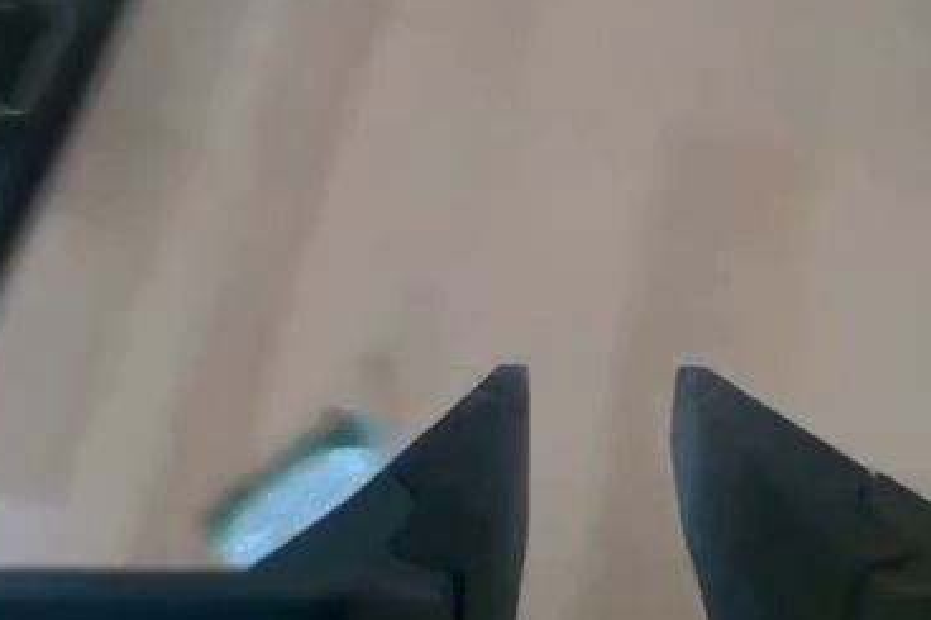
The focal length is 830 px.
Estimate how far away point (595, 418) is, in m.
0.210
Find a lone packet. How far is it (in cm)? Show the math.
Pixel: (292, 489)
Edges: (209, 553), (380, 423)
Apparent size = √((380 - 209)² + (553 - 423)²) = 215 px
Physical size ≈ 5.2 cm
Depth = focal length · physical size / apparent size = 830 · 5.2 / 215 = 20.1 cm
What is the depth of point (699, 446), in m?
0.092
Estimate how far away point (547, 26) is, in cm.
26.0
